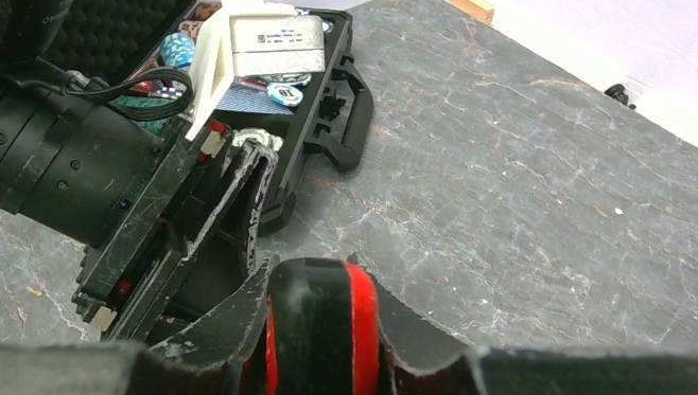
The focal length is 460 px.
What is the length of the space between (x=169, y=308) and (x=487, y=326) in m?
0.274

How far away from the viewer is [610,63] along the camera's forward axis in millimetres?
591

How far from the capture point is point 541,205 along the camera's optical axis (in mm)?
460

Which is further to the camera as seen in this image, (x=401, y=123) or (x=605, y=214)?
(x=401, y=123)

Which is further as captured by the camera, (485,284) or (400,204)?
(400,204)

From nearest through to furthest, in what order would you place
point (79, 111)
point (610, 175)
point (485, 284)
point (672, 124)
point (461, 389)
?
point (461, 389), point (79, 111), point (485, 284), point (610, 175), point (672, 124)

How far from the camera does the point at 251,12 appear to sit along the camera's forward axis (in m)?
0.177

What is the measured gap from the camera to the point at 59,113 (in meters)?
0.165

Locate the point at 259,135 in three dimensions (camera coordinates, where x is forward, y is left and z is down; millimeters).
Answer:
(446, 88, -61)

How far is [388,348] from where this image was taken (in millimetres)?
75

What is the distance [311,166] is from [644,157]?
357 millimetres

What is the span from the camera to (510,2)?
67.0cm

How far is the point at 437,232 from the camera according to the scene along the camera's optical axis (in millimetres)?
434

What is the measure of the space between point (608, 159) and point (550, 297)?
198 mm

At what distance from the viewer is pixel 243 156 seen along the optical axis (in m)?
0.178

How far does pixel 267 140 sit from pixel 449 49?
0.323 m

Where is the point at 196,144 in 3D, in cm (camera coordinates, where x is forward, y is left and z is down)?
(17.4, 5.9, -2.0)

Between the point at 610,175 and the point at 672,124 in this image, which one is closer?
the point at 610,175

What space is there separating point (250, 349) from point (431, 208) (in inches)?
15.32

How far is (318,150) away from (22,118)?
29.2 centimetres

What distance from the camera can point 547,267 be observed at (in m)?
0.414

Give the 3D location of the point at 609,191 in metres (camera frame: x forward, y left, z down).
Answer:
(0.476, -0.261, -0.006)

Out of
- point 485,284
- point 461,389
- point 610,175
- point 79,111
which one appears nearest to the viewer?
point 461,389
